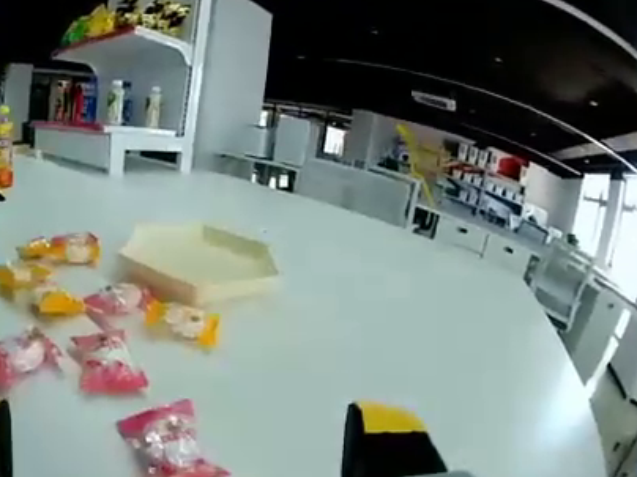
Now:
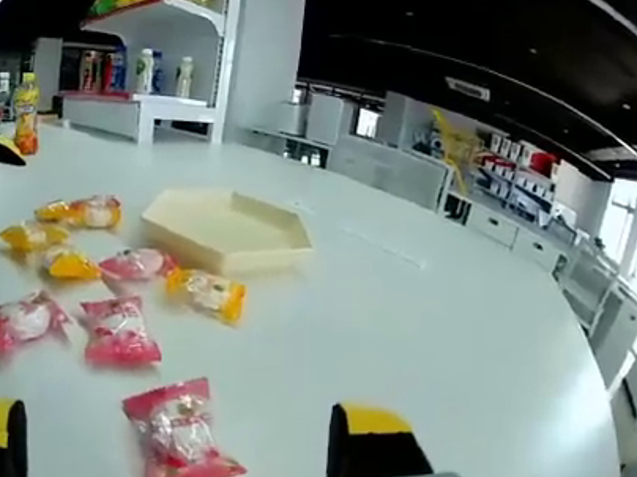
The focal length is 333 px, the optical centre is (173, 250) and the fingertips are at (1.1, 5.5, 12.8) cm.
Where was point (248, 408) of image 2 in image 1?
[228, 423]
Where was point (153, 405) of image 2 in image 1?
[144, 424]
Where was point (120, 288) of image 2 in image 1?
[105, 322]
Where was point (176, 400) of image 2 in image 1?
[164, 420]
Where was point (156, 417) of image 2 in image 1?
[148, 435]
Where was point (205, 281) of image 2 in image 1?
[182, 312]
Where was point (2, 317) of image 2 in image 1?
[1, 352]
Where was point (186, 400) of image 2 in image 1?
[173, 419]
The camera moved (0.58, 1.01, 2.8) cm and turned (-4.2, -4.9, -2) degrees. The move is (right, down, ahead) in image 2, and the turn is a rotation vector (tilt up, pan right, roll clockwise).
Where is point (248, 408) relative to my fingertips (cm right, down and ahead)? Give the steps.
Match in image 1: (228, 423)
Lens distortion: too large to triangulate
Depth ≈ 18.4 cm
Right of the camera ≈ 4.6 cm
Down from the camera ≈ 9.7 cm
Offset = (right, down, depth) - fingertips = (4.6, 9.7, 18.4) - (1.1, 5.5, 12.8) = (3.5, 4.2, 5.6) cm
Between the fingers? no
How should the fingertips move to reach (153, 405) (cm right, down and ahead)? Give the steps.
Match in image 1: (144, 424)
Lens distortion: too large to triangulate
Depth ≈ 16.8 cm
Right of the camera ≈ -1.1 cm
Down from the camera ≈ 8.5 cm
Offset = (right, down, depth) - fingertips = (-1.1, 8.5, 16.8) - (1.1, 5.5, 12.8) = (-2.2, 3.0, 4.0) cm
Between the fingers? no
